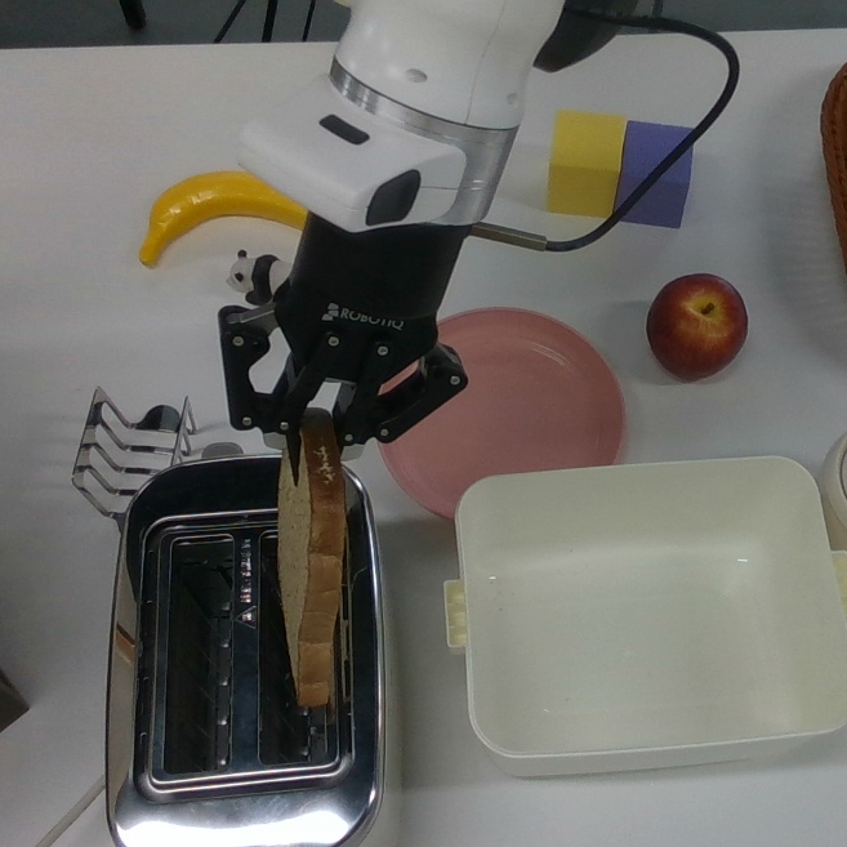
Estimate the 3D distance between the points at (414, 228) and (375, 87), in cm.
7.0
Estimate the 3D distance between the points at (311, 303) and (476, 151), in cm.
11.6
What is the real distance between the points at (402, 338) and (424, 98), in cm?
13.6
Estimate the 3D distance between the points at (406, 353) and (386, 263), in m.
0.07
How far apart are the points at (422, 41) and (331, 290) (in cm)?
12.2
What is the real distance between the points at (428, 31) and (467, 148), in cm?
5.1
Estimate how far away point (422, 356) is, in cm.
59.0
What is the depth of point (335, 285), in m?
0.53
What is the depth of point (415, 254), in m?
0.53
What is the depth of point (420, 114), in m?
0.48
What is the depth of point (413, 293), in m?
0.54
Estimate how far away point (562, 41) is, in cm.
58.2
